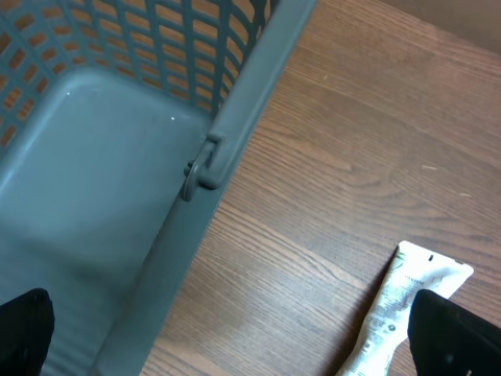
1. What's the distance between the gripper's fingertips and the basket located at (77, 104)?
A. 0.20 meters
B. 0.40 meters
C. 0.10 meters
B
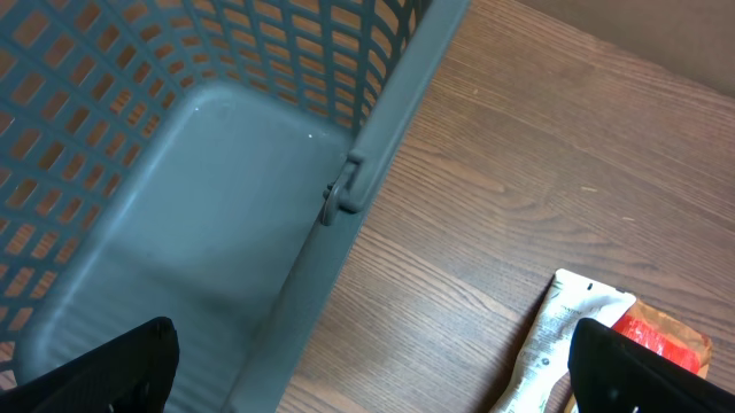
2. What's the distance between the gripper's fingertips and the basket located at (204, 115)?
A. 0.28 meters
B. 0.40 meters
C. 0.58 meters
B
